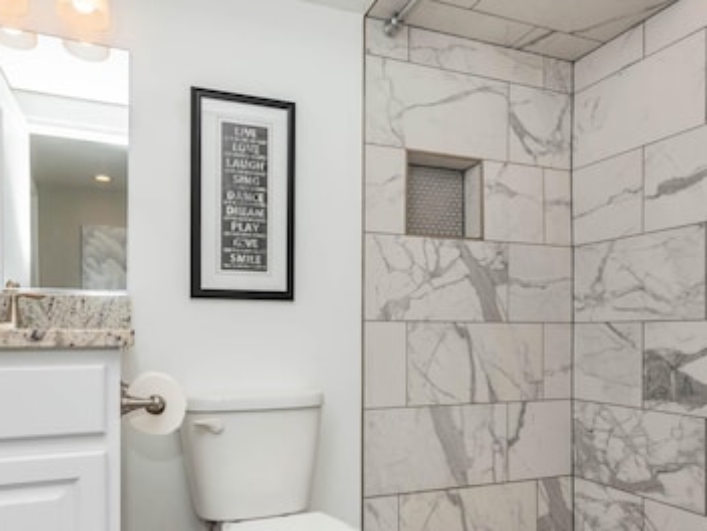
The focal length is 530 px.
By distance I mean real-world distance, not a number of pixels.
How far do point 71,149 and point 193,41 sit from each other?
0.52 m

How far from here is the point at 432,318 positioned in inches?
76.0

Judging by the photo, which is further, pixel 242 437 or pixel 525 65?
pixel 525 65

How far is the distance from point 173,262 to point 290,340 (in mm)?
448

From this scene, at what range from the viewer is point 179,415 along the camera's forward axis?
126cm

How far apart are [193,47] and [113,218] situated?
0.60 meters

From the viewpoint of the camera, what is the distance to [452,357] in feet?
6.39

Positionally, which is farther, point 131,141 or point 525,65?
point 525,65

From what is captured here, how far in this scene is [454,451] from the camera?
190cm

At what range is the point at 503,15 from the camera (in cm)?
201

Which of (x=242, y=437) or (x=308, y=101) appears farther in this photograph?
(x=308, y=101)

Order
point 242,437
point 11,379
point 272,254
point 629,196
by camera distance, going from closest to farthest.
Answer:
point 11,379 → point 242,437 → point 272,254 → point 629,196

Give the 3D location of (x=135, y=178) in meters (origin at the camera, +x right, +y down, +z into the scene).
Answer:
(-0.67, -0.26, 1.57)

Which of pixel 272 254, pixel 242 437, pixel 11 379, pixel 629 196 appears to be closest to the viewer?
pixel 11 379

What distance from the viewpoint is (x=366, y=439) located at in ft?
5.85

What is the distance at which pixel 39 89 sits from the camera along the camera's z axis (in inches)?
59.6

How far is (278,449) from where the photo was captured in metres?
1.44

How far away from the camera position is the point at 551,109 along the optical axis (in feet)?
7.43

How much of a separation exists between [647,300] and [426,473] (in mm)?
961

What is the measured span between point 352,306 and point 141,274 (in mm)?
700

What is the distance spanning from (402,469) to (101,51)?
65.2 inches

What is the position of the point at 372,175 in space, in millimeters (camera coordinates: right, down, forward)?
(52, -300, 1902)

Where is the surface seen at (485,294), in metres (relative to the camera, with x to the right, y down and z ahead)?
(0.47, 0.12, 2.03)
